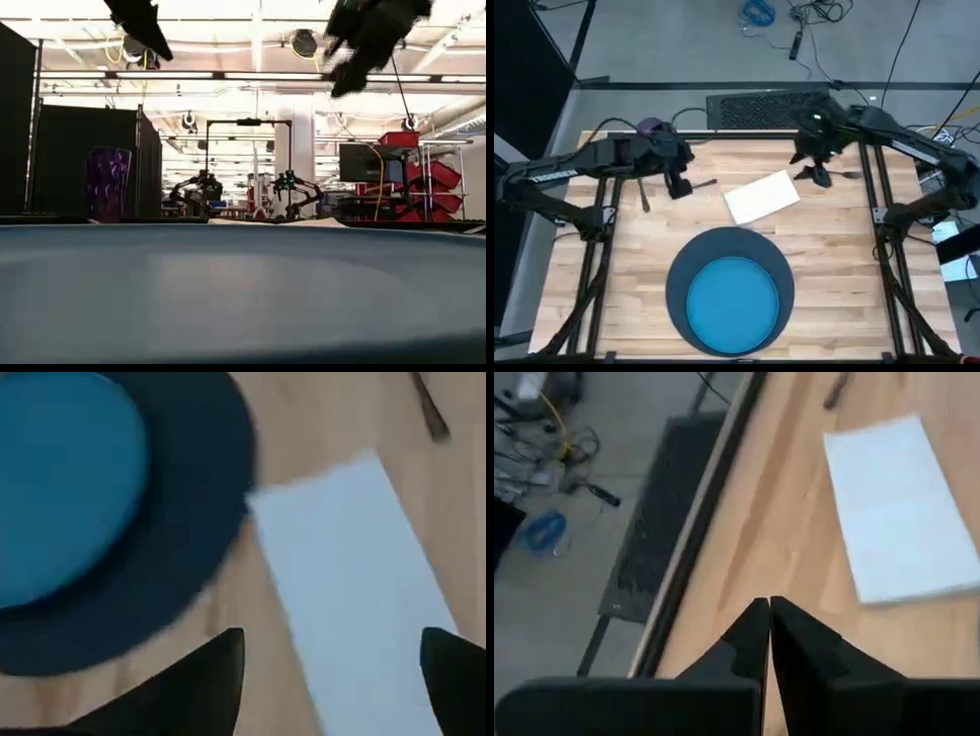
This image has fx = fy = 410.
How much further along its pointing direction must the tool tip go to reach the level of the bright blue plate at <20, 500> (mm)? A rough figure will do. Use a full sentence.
The forward distance from the fingertips along the gripper's axis to the bright blue plate at <20, 500> is 305 mm.

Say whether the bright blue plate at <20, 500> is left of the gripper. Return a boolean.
True

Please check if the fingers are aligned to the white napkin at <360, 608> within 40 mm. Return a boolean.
False

